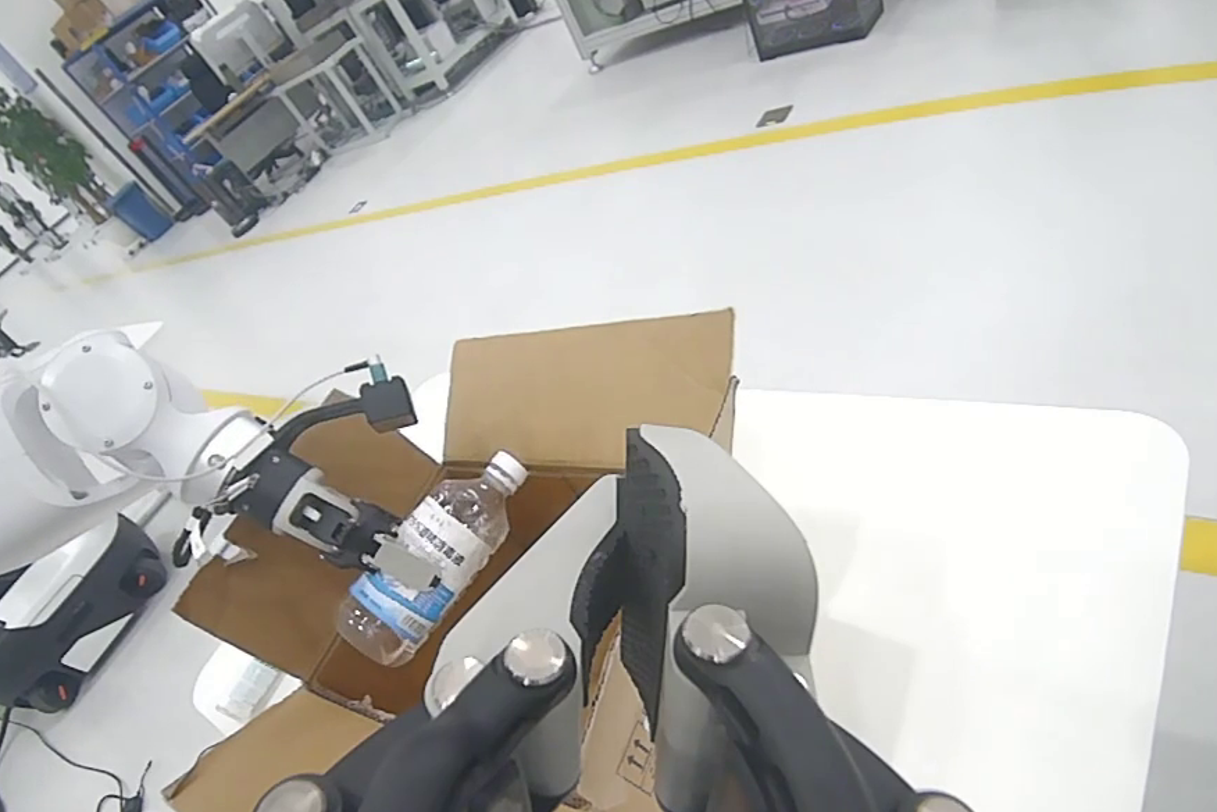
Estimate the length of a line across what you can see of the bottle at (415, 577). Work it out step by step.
True span ~ 17.7 cm
Endpoints: (359, 649), (511, 456)
Span in the image = sqrt((511 - 359)**2 + (649 - 456)**2) = 246 px
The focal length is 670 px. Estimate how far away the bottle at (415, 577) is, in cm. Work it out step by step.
Distance = focal length * true span / span in the image = 670 * 17.7 / 246 = 48.2 cm
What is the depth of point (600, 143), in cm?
304.9
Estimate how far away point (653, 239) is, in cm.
234.2
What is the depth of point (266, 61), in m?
4.306
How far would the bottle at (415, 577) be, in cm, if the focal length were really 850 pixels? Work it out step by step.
Distance = focal length * true span / span in the image = 850 * 17.7 / 246 = 61.2 cm
